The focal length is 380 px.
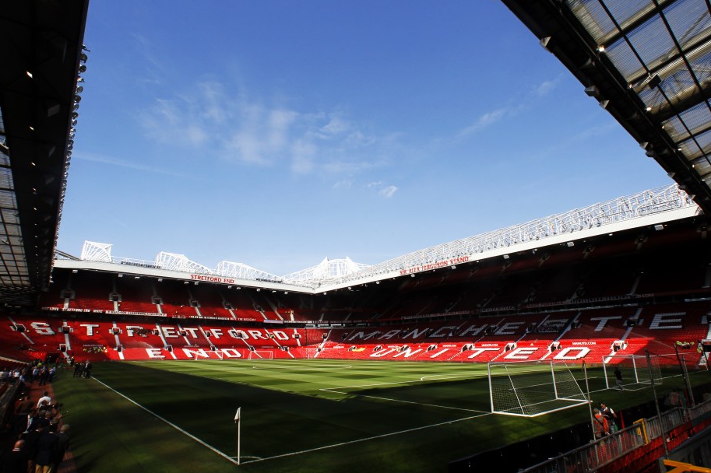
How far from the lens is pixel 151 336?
171ft

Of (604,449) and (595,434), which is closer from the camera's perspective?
(604,449)

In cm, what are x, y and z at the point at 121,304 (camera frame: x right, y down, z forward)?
(-3295, 963, 5348)

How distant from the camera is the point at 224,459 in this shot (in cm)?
936

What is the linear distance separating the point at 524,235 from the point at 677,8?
32.3 meters

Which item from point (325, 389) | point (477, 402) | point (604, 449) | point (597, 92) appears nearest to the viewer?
point (604, 449)

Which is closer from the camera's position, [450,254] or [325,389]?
[325,389]

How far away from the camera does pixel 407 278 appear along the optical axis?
176ft

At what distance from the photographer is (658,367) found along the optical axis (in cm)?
1887

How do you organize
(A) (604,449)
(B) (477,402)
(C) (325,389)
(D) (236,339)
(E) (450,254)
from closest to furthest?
1. (A) (604,449)
2. (B) (477,402)
3. (C) (325,389)
4. (E) (450,254)
5. (D) (236,339)

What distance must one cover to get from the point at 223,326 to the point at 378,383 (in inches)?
1734

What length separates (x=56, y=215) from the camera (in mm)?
18459

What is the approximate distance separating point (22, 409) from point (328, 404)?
1279 cm

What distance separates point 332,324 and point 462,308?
2671 cm

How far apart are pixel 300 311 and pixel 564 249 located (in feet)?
152

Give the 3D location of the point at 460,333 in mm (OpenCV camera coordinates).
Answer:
(13434, 12379, 48085)

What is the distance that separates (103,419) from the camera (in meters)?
13.9

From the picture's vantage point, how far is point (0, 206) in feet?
57.6

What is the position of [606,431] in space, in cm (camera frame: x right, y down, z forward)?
(642, 499, 962)

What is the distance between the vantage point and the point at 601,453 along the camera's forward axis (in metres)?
7.47

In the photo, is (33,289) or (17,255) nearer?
(17,255)

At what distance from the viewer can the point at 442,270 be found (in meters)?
48.0

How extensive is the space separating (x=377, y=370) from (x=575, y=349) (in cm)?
1808
